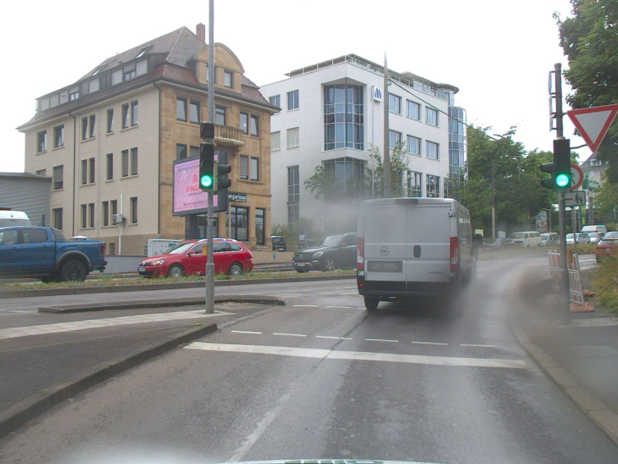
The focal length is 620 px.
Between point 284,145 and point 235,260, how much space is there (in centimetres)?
3698

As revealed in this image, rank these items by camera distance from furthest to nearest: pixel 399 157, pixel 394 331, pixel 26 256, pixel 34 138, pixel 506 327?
pixel 399 157 → pixel 34 138 → pixel 26 256 → pixel 506 327 → pixel 394 331

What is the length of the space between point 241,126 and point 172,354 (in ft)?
145

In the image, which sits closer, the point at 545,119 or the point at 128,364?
the point at 128,364

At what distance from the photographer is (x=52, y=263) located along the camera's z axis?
19177mm

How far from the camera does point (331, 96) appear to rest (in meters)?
57.4

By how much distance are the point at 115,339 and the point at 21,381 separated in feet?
7.26

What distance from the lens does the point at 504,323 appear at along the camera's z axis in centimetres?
1110

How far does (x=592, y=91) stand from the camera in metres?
23.7

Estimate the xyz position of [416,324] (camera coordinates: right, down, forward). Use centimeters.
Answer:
(184, 151, 1066)

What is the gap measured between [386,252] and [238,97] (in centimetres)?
3556

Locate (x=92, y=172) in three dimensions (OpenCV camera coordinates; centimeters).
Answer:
(-1651, -434, 4729)

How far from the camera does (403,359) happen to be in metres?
7.65

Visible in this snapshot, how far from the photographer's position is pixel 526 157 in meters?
76.1

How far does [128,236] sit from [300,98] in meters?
22.9

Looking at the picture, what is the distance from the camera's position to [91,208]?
4720 centimetres

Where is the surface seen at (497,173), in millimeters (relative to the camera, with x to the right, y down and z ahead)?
(22821, -6748, 75648)

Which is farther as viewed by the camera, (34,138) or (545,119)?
(34,138)

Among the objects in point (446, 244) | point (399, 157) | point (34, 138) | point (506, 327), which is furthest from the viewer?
point (399, 157)

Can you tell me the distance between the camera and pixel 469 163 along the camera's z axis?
3081 inches

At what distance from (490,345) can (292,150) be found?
51.0 meters

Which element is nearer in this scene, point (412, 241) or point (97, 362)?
point (97, 362)

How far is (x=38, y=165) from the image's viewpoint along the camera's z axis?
52936 mm
